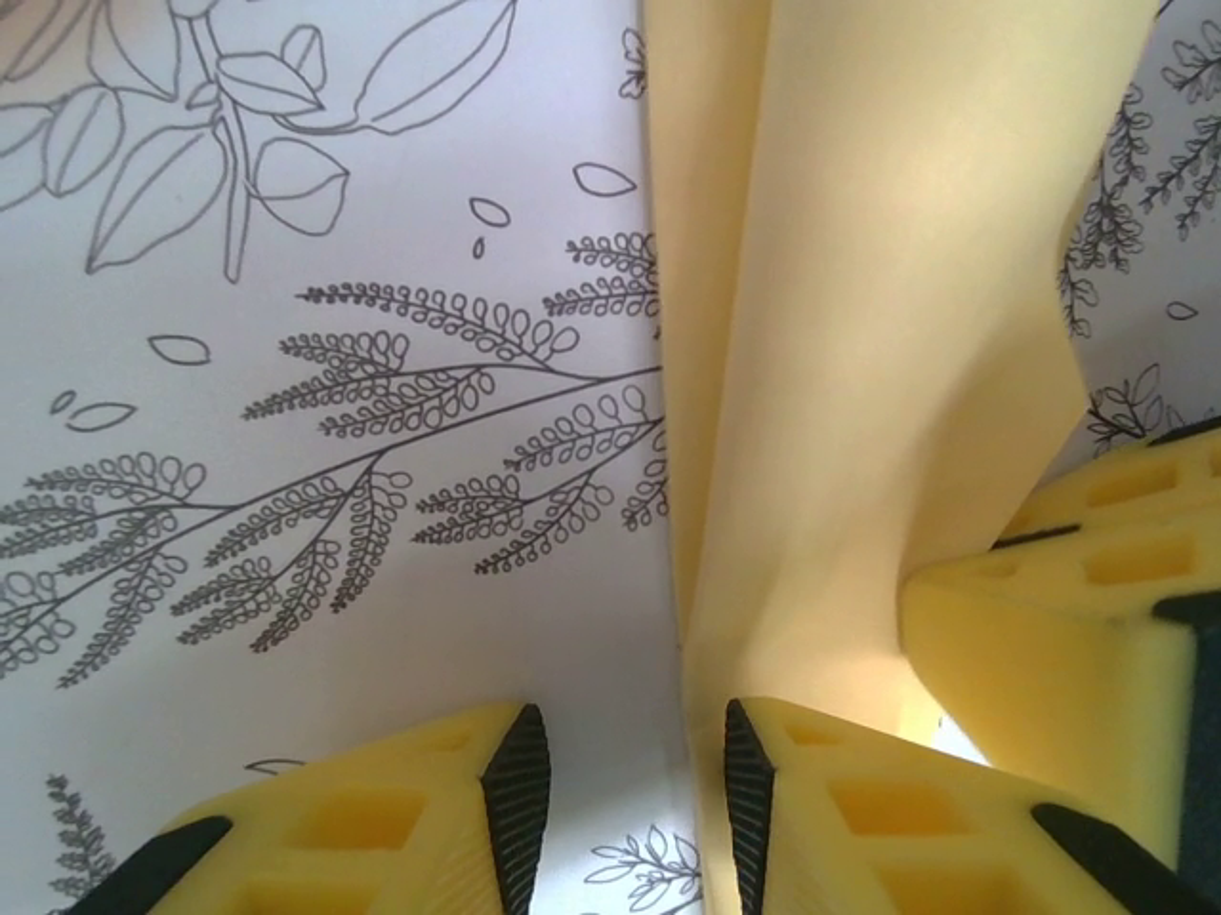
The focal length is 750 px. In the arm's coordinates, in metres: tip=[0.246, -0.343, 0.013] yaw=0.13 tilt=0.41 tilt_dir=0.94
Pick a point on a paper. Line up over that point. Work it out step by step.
Paper: at (859, 382)
Going straight down, the gripper lands at: (627, 724)
Error right in the picture ≈ 0.028 m
Error up in the picture ≈ 0.043 m
Picture right, in the arm's axes = (cos(yaw), sin(yaw)) = (cos(0.13), sin(0.13)) = (0.992, 0.130)
Picture up, in the arm's axes = (-sin(yaw), cos(yaw)) = (-0.130, 0.992)
Move = error right * picture right + error up * picture up = 0.028 * (0.992, 0.130) + 0.043 * (-0.130, 0.992) = (0.022, 0.046) m
Goal = tip + move = (0.246, -0.343) + (0.022, 0.046) = (0.268, -0.297) m
Distance to move = sqrt(0.022^2 + 0.046^2) = 0.051 m
Lined up to begin with (within 0.02 m)? 0.051 >= 0.02, so no
